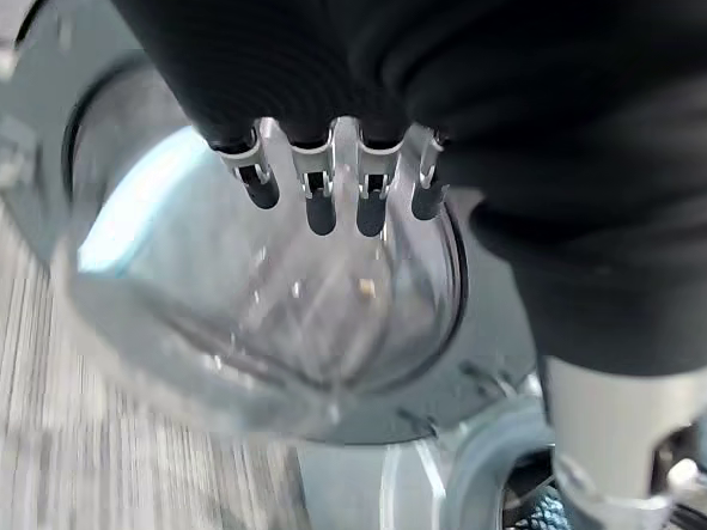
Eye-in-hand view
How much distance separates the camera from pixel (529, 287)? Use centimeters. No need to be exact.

roughly 7 cm

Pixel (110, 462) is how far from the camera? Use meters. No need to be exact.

roughly 0.48 m

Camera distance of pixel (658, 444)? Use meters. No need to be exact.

roughly 0.07 m

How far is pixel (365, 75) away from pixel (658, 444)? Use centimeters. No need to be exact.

roughly 8 cm

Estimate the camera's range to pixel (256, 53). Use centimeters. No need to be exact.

roughly 7 cm

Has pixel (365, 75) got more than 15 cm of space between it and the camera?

no

